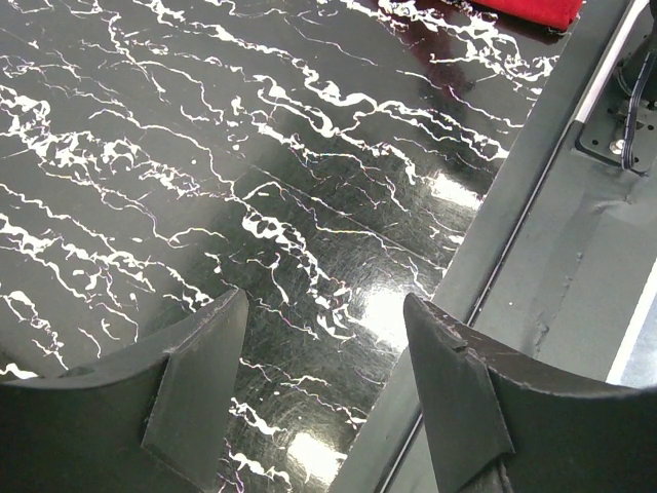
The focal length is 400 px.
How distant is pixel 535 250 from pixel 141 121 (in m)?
0.44

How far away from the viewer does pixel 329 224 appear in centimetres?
40.5

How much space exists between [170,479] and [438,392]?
6.8cm

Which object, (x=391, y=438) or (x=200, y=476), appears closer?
(x=200, y=476)

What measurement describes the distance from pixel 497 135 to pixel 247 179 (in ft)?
0.87

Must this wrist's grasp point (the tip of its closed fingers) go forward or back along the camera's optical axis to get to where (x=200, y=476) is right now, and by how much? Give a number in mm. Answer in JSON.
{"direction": "back", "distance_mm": 48}

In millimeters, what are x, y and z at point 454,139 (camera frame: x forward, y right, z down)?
(418, 130, -116)

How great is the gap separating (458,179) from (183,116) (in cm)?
31.1

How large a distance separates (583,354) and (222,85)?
0.46 metres

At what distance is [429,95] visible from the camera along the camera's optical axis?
43.4 centimetres

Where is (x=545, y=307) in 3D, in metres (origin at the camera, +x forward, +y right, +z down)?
(0.364, 0.198, 0.053)

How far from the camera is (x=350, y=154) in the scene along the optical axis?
42.3 cm

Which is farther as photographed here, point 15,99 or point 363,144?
point 15,99

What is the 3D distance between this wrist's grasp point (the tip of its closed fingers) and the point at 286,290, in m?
0.25

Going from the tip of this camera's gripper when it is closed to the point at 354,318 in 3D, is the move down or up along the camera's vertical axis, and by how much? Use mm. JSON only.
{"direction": "down", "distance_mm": 46}

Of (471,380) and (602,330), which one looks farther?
(602,330)

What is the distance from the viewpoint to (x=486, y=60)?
1.442 ft

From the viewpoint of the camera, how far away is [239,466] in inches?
13.91

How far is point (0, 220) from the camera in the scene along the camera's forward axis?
437mm

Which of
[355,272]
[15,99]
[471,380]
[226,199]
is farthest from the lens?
[15,99]

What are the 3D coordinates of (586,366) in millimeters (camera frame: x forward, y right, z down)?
(348, 225, 102)

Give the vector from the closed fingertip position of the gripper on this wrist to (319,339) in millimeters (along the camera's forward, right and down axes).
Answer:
(227, -8, 65)

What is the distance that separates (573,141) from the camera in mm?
406

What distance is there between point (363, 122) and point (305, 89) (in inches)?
3.10

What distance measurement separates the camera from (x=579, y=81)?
0.42 meters

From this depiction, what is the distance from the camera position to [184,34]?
483 mm

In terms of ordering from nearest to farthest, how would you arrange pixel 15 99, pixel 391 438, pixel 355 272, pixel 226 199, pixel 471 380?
pixel 471 380 → pixel 391 438 → pixel 355 272 → pixel 226 199 → pixel 15 99
